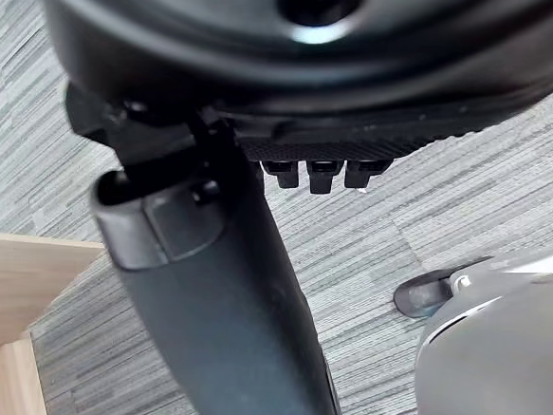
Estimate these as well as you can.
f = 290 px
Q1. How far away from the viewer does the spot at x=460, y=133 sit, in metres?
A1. It's 0.065m away.

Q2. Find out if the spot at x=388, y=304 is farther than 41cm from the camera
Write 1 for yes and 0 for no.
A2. 1

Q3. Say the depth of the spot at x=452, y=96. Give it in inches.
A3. It's roughly 2.0in from the lens.

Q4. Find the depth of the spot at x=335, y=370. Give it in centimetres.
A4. That's 55.7cm.

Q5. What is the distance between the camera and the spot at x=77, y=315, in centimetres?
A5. It's about 79.0cm away.

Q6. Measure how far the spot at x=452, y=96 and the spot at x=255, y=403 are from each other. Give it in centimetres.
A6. Close to 7.2cm.

